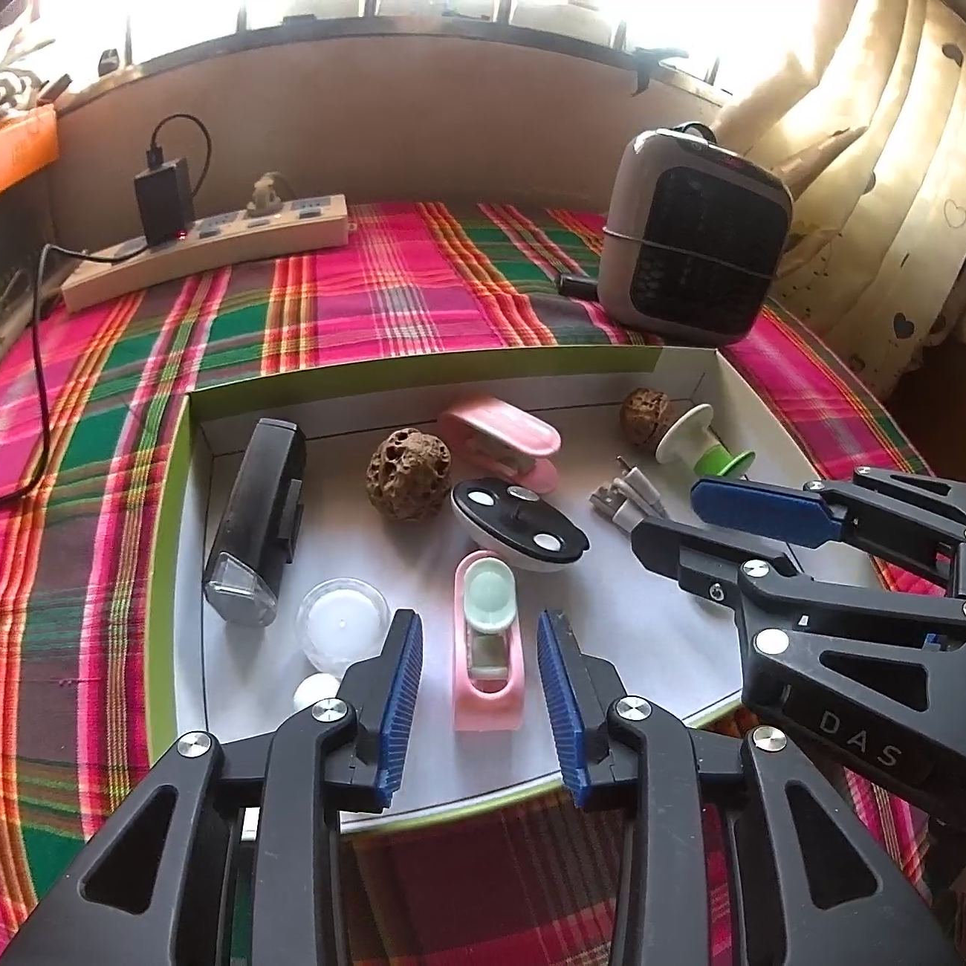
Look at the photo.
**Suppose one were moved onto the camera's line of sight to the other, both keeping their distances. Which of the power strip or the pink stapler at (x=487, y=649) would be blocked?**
The power strip.

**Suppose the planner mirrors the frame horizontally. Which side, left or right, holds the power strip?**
Right.

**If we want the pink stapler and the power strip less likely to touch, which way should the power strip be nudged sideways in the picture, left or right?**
Left.

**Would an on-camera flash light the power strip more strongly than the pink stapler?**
No.

